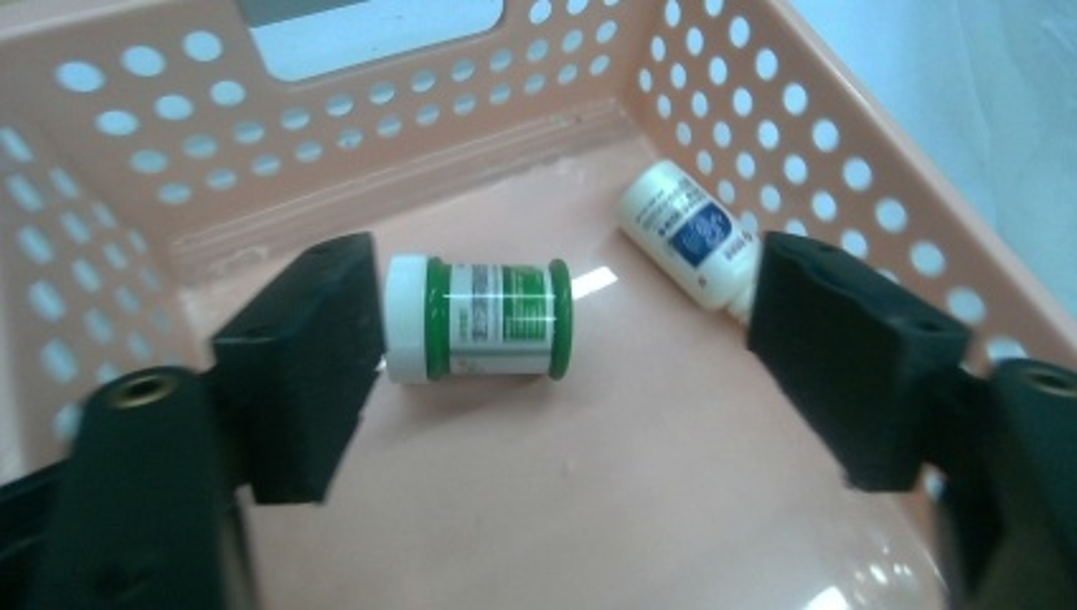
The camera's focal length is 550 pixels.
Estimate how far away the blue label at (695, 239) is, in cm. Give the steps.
Real size ≈ 2.0 cm
Opposite edges: (681, 254), (722, 213)
Apparent size = √((722 − 681)² + (254 − 213)²) = 58 px
Distance = focal length × real size ÷ apparent size = 550 × 2.0 ÷ 58 = 19.0 cm
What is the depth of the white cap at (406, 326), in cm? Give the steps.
Real size ≈ 3.8 cm
Opposite edges: (406, 255), (406, 382)
Apparent size = 382 − 255 = 127 px
Distance = focal length × real size ÷ apparent size = 550 × 3.8 ÷ 127 = 16.5 cm
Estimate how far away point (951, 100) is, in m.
0.267
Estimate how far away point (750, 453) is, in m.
0.189
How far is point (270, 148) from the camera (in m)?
0.182
